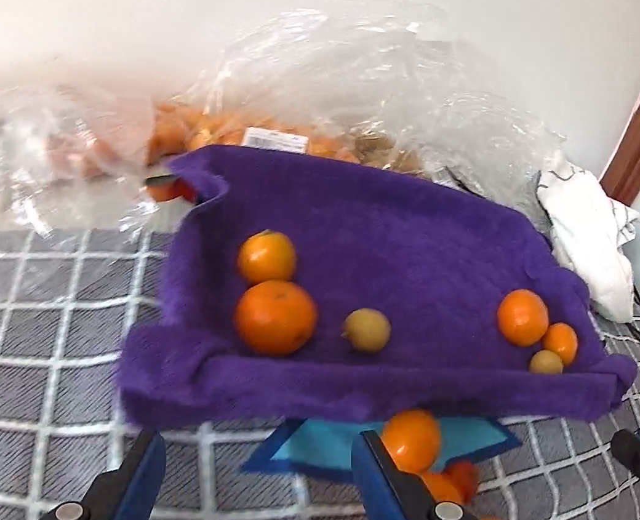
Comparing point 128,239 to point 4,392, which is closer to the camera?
point 4,392

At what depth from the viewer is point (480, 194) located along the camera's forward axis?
39.1 centimetres

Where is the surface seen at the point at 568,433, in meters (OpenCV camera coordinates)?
(0.196, 0.114, 0.220)

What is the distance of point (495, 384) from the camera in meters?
0.191

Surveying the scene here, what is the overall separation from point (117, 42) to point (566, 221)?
0.546 meters

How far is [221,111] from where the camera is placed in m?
0.338

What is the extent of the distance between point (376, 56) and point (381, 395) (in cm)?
35.4

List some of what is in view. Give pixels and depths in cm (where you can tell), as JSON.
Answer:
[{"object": "purple towel", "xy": [388, 234], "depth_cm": 31.6}, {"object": "small yellow-green fruit", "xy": [546, 362], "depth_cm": 23.2}, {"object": "bunched white cloth", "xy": [591, 234]}]

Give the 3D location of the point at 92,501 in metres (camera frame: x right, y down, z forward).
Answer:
(-0.050, 0.052, 0.060)

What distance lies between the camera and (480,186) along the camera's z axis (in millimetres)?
390

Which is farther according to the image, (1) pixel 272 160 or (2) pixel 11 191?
(1) pixel 272 160

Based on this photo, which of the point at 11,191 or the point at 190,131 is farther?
the point at 190,131

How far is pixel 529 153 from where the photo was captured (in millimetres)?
422

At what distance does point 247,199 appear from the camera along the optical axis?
0.289 meters

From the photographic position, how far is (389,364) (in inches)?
8.39

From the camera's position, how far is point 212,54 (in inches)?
14.14

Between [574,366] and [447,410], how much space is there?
15.8 centimetres

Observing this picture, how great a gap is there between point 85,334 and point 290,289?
11.7cm
